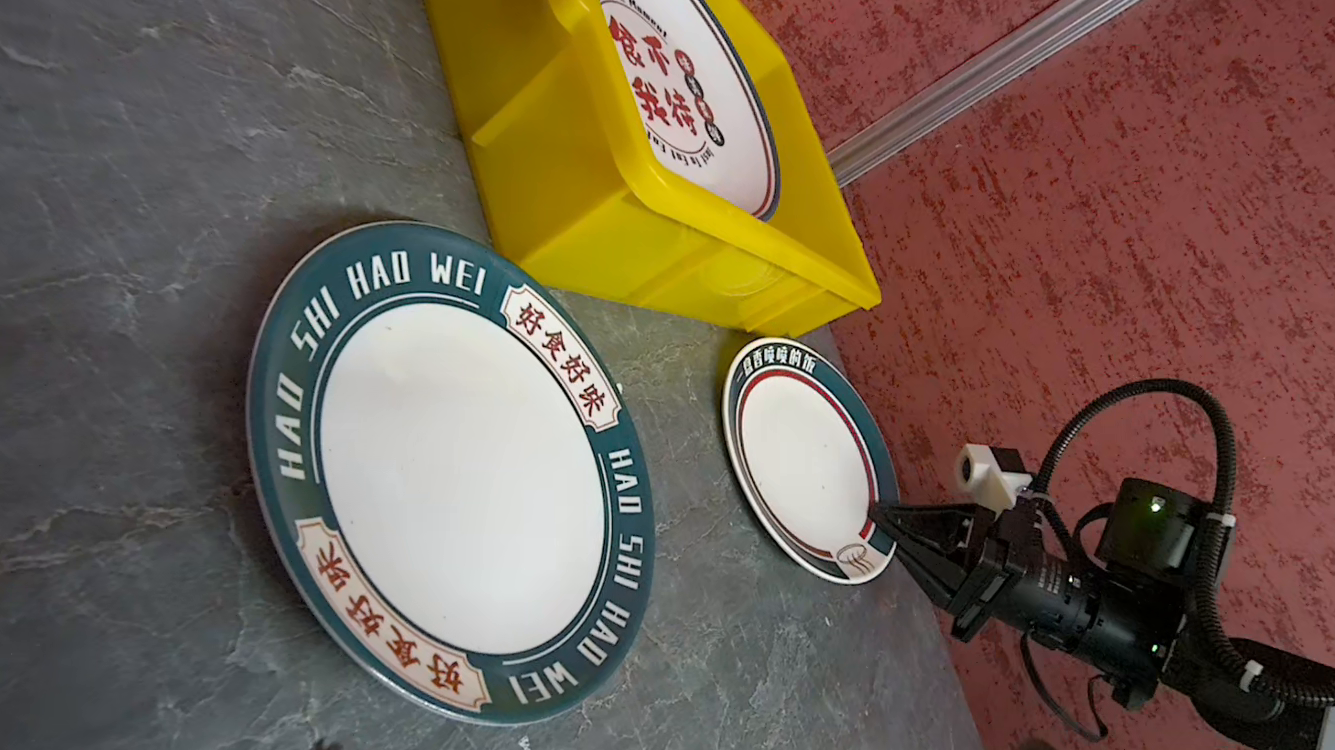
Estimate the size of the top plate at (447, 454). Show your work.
Physical span ≈ 17.4 cm
Opposite edges: (327, 241), (571, 705)
Apparent span = √((571 − 327)² + (705 − 241)²) = 524 px
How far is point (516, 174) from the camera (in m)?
0.323
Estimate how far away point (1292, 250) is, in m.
0.636
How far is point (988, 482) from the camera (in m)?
0.526
